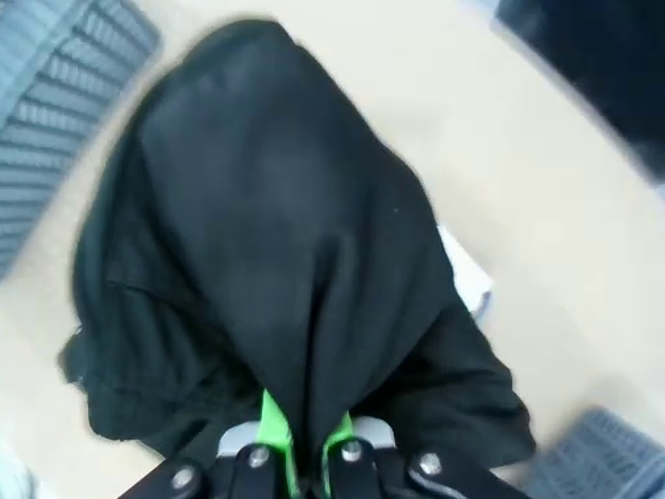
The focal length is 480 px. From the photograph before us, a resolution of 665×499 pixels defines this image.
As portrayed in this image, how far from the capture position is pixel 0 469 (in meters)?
0.553

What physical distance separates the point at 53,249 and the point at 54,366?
10.8 centimetres

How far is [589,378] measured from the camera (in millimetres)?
340

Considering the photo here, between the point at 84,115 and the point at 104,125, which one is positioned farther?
the point at 104,125

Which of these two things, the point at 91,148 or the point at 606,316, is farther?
the point at 91,148

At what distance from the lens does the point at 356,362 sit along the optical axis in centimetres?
11.0

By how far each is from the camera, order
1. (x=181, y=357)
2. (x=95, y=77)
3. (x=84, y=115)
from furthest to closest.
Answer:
(x=84, y=115) > (x=95, y=77) > (x=181, y=357)

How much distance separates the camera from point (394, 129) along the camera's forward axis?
0.339 m

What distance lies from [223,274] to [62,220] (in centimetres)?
33.1

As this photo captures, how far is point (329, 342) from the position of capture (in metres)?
0.106

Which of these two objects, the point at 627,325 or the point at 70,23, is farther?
the point at 627,325

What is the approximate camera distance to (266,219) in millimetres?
109

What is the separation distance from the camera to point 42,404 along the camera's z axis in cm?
38.3

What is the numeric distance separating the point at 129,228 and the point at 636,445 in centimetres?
32.2

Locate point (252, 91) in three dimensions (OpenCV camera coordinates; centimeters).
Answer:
(-2.0, -3.9, 11.3)

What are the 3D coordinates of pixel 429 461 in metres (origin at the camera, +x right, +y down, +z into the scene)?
(0.020, 0.044, 0.091)

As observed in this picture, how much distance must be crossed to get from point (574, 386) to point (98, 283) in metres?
0.355

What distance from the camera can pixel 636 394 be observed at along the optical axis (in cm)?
33.7

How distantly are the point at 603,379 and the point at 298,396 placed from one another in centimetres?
33.5

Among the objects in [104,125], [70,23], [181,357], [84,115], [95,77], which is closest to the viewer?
[181,357]

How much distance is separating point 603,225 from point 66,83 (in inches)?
15.74

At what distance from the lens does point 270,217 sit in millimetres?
108

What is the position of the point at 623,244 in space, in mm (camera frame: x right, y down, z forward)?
(229, -7, 330)
